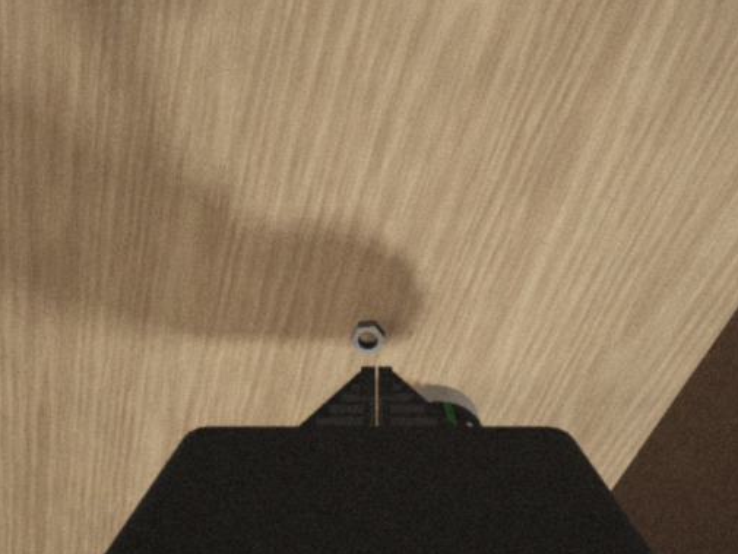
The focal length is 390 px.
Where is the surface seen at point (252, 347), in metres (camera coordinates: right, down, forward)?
(-0.067, 0.040, 0.223)

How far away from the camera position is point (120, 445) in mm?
249

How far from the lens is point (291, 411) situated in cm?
23.7

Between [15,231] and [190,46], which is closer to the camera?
[190,46]

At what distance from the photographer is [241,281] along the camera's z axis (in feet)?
0.688

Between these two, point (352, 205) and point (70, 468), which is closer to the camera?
point (352, 205)

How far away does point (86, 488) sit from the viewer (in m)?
0.262

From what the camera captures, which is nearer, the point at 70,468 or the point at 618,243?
the point at 618,243

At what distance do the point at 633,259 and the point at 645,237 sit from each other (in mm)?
12

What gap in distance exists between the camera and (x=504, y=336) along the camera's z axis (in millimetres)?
216

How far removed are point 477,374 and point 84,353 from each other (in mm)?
228

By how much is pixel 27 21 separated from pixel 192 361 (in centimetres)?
17.7

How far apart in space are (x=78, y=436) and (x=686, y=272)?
14.36 inches

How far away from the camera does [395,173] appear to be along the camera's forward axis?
189 millimetres

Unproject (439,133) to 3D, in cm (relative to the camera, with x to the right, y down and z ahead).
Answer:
(3.3, -6.7, 18.2)

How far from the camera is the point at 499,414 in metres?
0.233

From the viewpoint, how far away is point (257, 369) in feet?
0.747
